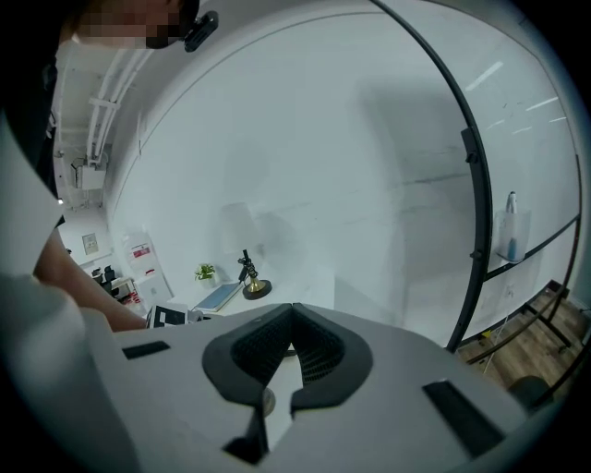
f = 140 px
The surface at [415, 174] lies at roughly 16.1 inches from the camera.
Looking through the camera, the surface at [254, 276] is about 22.7 inches away.
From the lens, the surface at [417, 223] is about 17.4 inches away.
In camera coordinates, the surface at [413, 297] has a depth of 19.5 inches.
